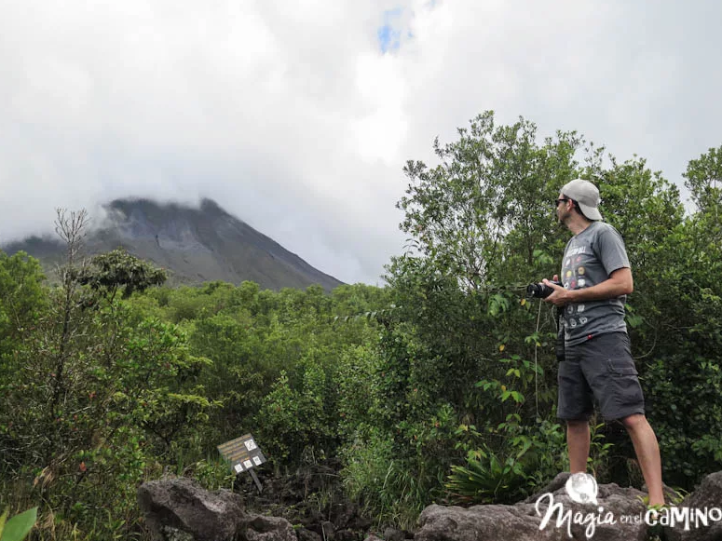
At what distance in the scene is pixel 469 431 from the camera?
4.39 metres

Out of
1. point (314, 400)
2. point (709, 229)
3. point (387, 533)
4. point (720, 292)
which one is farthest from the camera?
point (314, 400)

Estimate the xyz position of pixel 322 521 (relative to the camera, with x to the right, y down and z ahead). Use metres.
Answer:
(-0.31, 2.04, 4.35)

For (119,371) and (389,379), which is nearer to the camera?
(119,371)

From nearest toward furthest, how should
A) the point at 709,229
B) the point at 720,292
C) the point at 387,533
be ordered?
1. the point at 387,533
2. the point at 720,292
3. the point at 709,229

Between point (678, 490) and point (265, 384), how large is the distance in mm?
6106

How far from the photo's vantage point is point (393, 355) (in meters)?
5.31

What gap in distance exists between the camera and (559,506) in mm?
2758

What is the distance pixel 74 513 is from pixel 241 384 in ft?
15.7

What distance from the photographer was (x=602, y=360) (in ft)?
9.72

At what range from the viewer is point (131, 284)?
2533cm

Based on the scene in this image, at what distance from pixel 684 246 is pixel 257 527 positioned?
382cm

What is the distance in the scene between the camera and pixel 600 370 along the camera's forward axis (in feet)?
9.69

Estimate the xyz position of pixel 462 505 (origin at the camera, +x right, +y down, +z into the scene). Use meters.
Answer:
(0.75, 1.73, 3.95)

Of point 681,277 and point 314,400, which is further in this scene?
point 314,400

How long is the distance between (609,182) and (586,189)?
245cm

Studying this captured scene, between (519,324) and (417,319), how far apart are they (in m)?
0.88

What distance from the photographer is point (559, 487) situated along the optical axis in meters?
3.17

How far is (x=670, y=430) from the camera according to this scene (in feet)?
13.4

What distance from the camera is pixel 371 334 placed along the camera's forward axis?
11623 millimetres

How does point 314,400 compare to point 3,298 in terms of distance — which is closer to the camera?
point 3,298

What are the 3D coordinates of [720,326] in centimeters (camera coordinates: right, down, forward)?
(272, 42, 405)

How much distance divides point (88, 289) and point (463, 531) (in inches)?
128
